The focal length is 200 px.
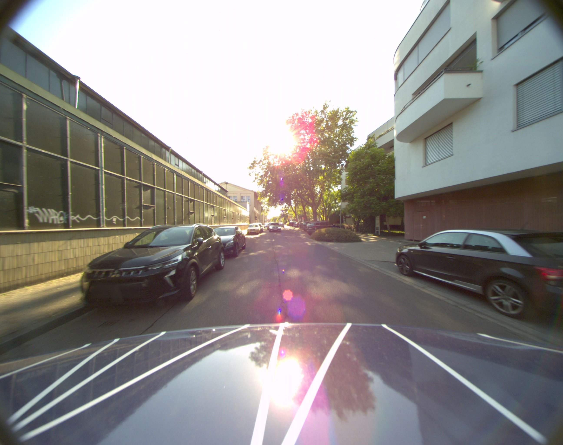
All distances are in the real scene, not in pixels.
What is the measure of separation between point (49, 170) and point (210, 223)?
1312cm

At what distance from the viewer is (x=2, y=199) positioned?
13.5 ft

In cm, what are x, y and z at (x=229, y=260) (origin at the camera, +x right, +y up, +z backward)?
(-246, -163, -909)

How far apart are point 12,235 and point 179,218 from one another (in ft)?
24.9

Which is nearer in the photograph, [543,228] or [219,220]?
[543,228]

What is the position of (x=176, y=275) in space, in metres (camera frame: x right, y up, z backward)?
(-1.91, -0.91, -3.56)

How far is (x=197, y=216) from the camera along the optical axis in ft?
49.0

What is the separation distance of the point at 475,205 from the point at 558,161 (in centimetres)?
439

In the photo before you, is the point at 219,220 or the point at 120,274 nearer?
the point at 120,274

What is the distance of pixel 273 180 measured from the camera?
31.9m

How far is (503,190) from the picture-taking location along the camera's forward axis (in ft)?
27.4

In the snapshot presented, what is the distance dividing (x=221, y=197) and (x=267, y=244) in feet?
34.6

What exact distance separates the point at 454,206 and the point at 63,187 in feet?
53.0

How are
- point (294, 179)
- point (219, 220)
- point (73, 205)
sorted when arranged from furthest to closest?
point (294, 179)
point (219, 220)
point (73, 205)

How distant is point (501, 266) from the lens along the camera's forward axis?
3.35 meters

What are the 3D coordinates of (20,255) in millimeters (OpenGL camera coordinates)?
(-5739, -670, -4320)

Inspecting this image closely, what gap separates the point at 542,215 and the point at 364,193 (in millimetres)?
12089

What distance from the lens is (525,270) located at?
3072 mm

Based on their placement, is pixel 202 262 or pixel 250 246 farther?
pixel 250 246

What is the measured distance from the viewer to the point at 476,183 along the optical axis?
7.94 m

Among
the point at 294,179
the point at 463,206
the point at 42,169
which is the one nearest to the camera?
the point at 42,169

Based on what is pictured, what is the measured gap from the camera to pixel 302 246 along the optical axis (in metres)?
13.7

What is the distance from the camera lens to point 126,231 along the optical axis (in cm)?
758
